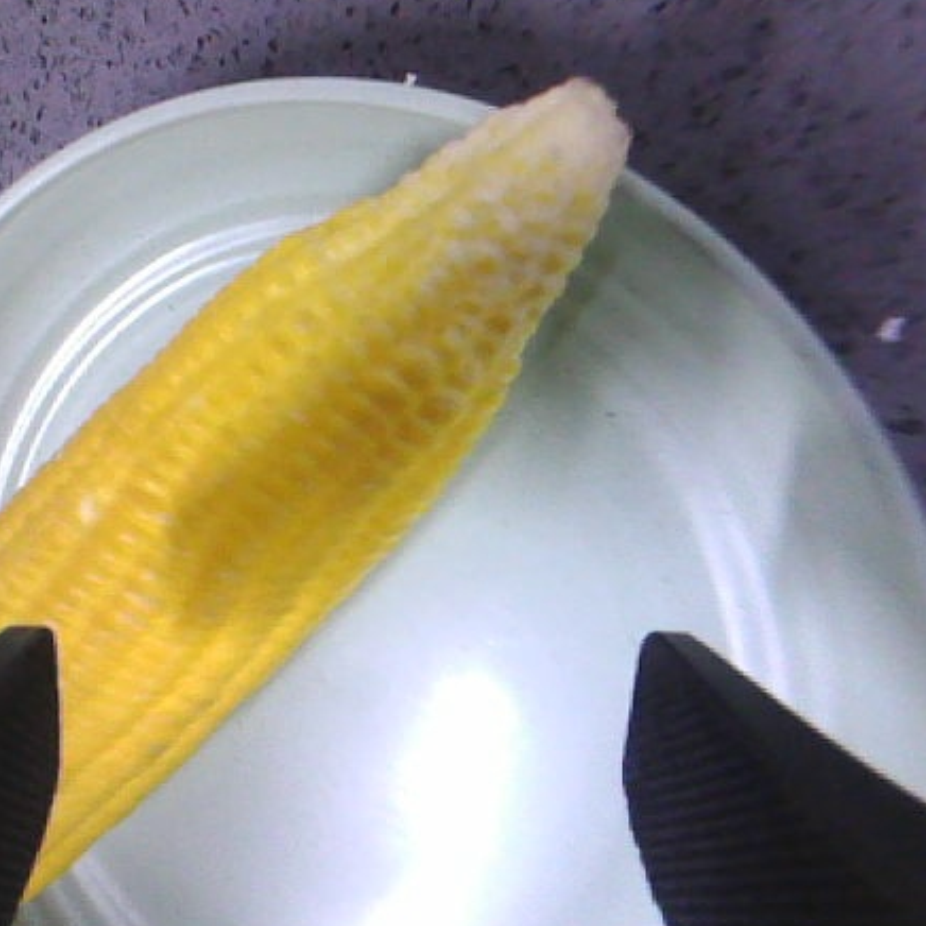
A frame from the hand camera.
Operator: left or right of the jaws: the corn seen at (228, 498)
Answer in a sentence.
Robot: Relative to my fingers, the corn seen at (228, 498) is on my left.
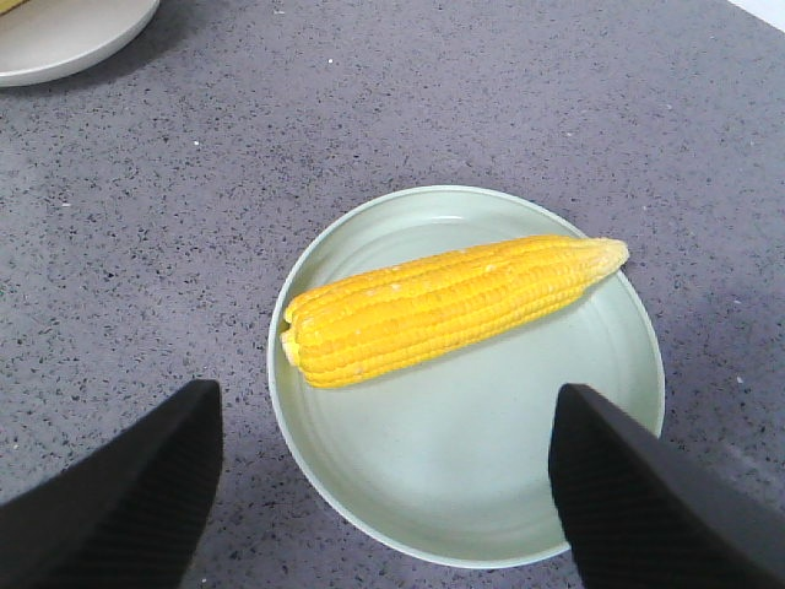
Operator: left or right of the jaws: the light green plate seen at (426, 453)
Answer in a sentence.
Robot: Relative to my fingers, the light green plate seen at (426, 453) is on my right.
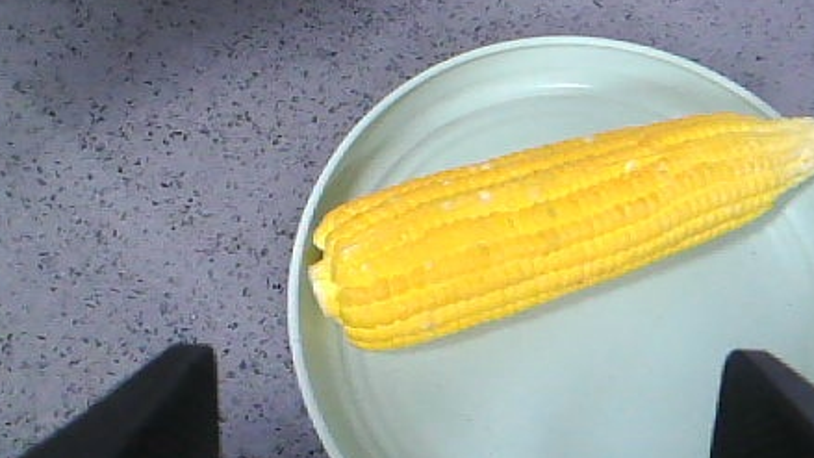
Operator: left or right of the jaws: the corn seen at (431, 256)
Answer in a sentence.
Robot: Relative to my fingers, the corn seen at (431, 256) is on my left.
